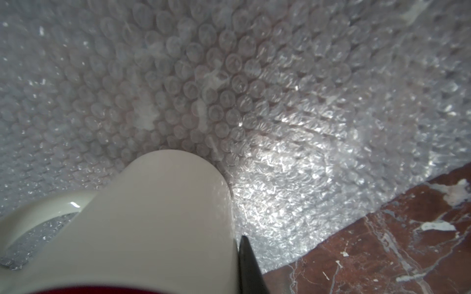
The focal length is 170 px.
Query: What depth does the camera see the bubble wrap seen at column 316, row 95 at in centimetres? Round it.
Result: 10
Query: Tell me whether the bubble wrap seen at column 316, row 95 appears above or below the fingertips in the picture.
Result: above
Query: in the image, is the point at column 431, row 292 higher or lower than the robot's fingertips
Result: lower
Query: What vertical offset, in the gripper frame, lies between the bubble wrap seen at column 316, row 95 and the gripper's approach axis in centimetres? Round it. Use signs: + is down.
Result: -7
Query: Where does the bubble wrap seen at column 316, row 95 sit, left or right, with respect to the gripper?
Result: right
